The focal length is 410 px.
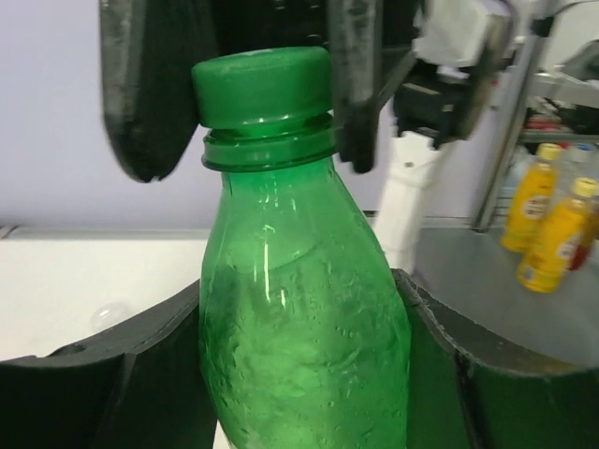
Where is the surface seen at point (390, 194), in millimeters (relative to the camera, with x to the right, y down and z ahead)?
(112, -37, 491)

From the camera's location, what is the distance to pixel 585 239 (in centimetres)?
66.9

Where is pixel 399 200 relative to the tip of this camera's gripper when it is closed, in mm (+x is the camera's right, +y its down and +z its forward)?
(116, -48, 337)

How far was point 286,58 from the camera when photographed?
7.4 centimetres

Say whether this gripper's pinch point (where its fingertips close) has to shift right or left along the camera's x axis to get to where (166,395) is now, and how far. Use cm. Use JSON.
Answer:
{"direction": "left", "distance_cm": 3.3}

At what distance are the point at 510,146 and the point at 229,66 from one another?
0.782m

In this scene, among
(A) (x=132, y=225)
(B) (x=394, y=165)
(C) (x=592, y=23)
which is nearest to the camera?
(B) (x=394, y=165)

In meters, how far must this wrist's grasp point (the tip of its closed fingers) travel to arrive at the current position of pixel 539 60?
0.677

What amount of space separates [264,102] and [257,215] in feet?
0.074

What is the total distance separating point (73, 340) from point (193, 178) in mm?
358

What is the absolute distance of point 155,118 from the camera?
0.074 metres

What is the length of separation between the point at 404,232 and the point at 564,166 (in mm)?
387

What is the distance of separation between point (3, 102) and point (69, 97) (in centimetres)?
11.8

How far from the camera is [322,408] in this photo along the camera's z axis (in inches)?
3.46

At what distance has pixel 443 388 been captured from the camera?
0.076 m

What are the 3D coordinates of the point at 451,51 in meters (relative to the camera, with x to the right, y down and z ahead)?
(0.141, -0.160, 0.366)

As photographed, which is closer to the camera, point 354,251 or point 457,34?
point 354,251

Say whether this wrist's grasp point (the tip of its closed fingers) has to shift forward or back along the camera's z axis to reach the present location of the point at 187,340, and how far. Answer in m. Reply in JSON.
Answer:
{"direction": "back", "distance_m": 0.053}

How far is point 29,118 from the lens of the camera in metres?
0.760

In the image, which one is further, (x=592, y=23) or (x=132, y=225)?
(x=132, y=225)

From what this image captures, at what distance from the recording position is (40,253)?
2.639 ft

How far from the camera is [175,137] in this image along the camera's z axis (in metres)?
0.083

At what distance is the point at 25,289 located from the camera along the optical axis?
73.1 centimetres

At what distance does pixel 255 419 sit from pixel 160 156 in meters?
0.060

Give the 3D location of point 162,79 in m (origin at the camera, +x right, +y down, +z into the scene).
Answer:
(-0.026, -0.027, 0.078)

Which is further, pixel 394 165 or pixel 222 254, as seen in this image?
pixel 394 165

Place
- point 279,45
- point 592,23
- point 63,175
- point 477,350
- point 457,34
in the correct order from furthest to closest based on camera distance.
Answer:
point 63,175
point 592,23
point 457,34
point 279,45
point 477,350
